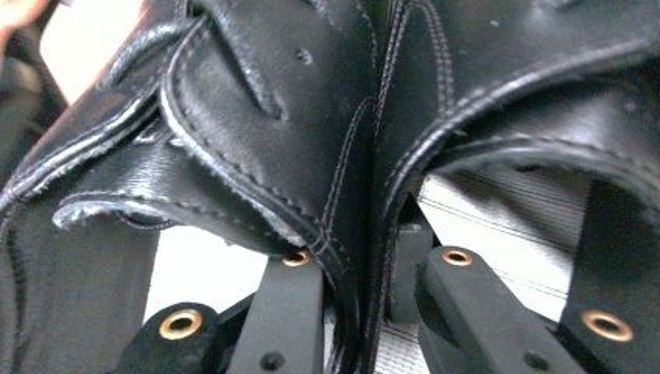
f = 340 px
Checking: how far is the surface at <291, 296> from the surface at <176, 116>, in cm?
Answer:
4.3 cm
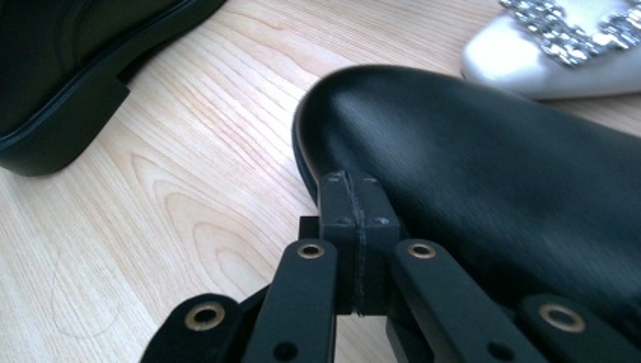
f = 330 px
Checking: how far is the surface at <325, 265> from the surface at <541, 247>, in cm?
Answer:
5.0 cm
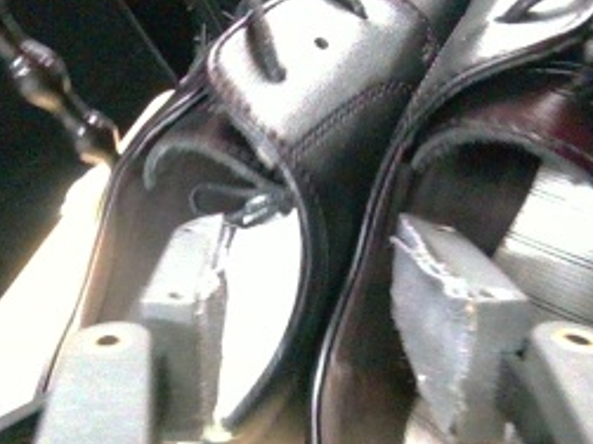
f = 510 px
Checking: how far is the surface at <346, 159> from the surface at <468, 341>, in cm?
Answer:
6.0 cm
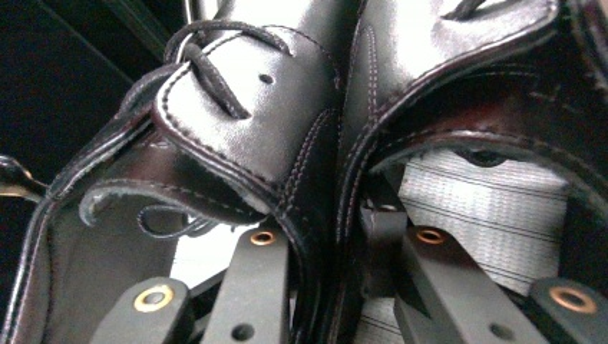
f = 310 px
Checking: how far is the surface at <88, 109> from the surface at <102, 16>, in cm?
Answer:
32.6 cm
